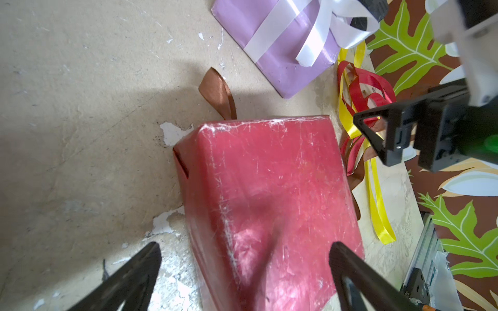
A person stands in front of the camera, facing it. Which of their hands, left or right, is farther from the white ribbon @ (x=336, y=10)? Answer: Right.
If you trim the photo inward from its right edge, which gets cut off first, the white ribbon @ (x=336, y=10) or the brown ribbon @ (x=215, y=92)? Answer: The white ribbon.
